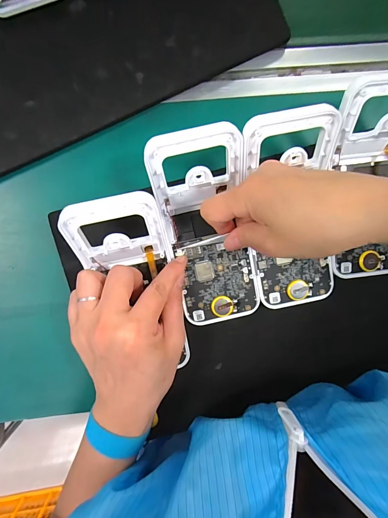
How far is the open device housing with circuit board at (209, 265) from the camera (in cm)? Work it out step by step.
Opposite edges: (188, 128), (230, 318)
Real size ≈ 17.5 cm
Size in the image = sqrt((230 - 188)^2 + (318 - 128)^2) = 195 px
Focal length ≈ 300 px
Depth = focal length * real size / size in the image = 300 * 17.5 / 195 = 26.9 cm
